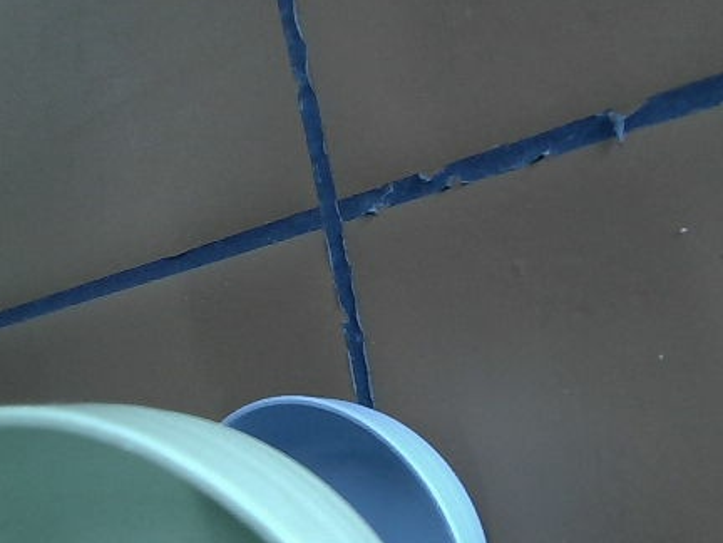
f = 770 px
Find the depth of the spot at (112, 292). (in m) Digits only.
0.417

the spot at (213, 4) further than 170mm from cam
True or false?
True

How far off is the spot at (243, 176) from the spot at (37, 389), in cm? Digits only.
19.8

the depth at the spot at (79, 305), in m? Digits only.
0.432

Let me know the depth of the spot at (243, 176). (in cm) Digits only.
36.5

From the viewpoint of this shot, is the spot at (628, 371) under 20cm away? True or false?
False

